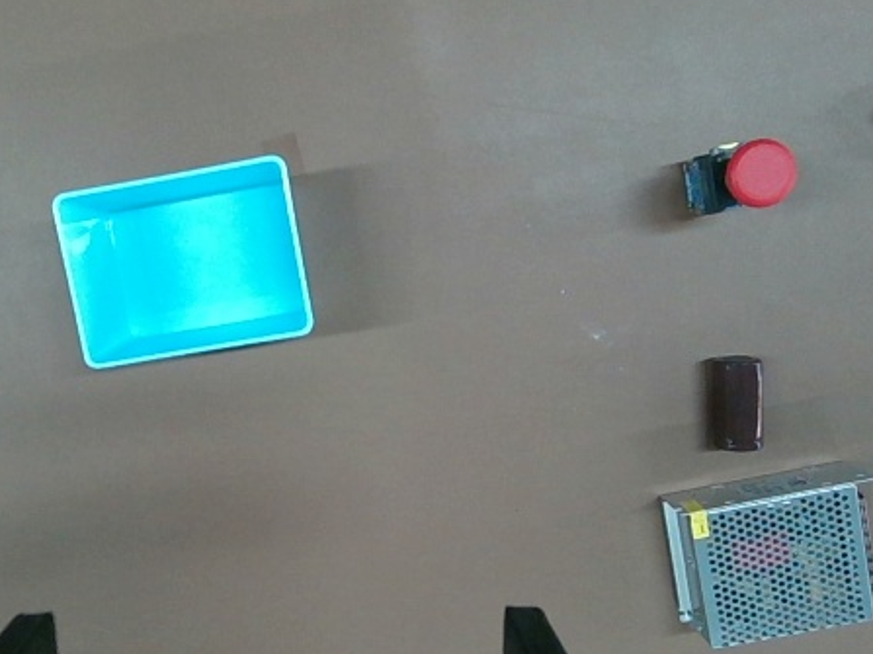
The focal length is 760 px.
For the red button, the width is 1.6 inches.
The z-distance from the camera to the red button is 17.1 inches.
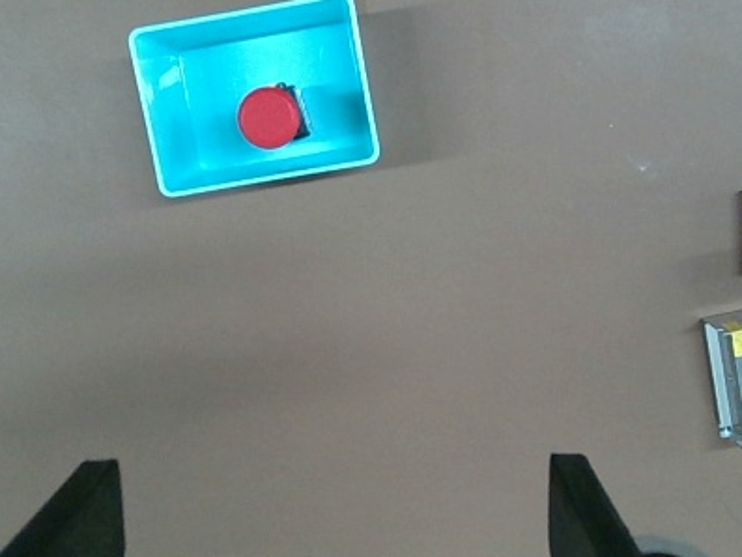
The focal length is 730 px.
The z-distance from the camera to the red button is 17.7 inches.
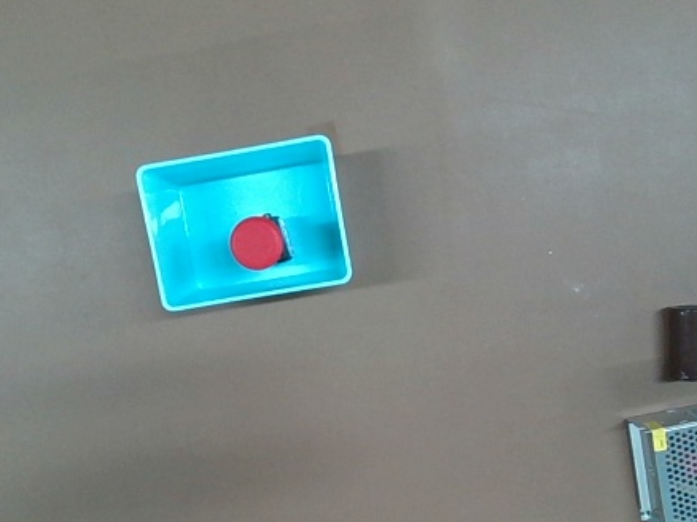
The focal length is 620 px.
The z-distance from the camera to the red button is 17.5 inches.
